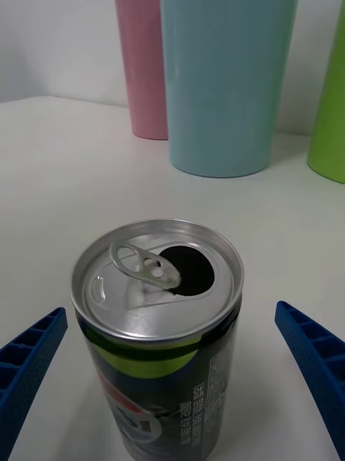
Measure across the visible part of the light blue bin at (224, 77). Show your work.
True size ≈ 13.9 cm
Edge pixels: (166, 88), (280, 88)
Size in pixels = 280 − 166 = 114 px
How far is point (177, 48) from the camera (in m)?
0.310
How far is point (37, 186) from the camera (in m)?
0.373
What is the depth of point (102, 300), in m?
0.077
